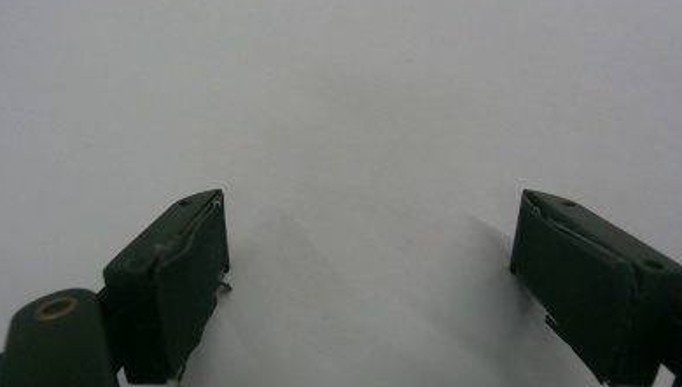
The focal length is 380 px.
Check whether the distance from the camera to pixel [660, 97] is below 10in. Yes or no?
yes
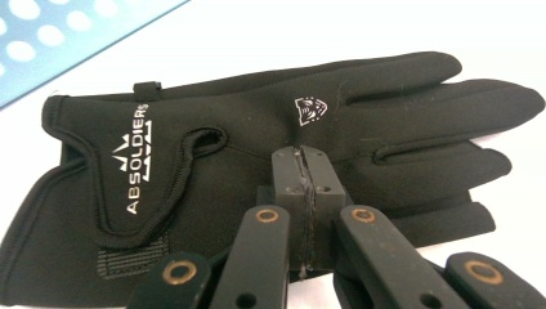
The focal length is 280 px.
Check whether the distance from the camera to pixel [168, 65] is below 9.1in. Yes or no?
yes
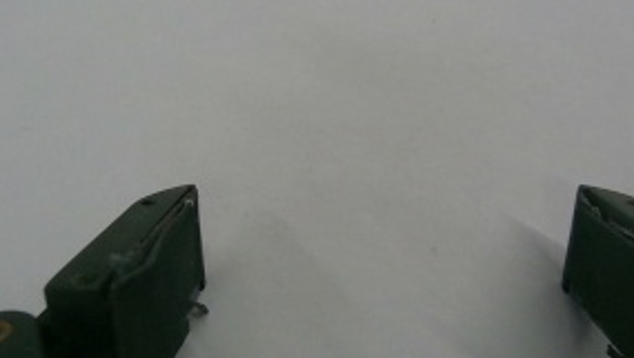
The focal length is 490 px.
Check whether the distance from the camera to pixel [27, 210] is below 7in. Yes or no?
yes
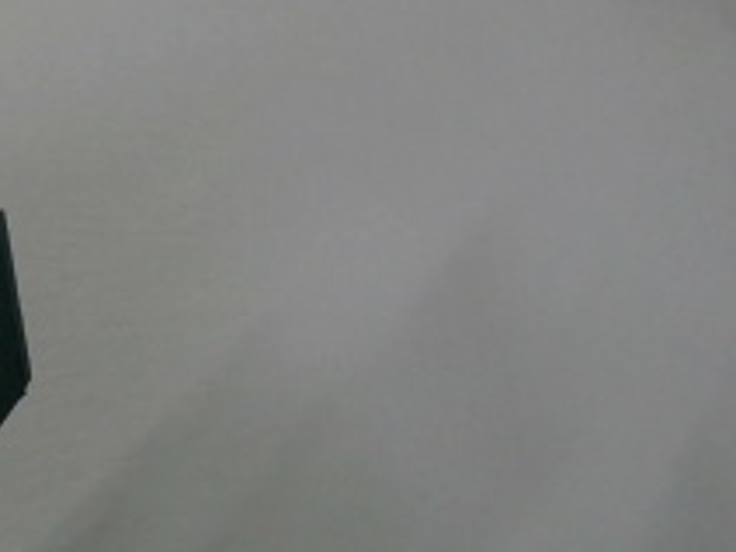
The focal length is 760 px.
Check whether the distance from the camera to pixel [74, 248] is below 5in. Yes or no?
no
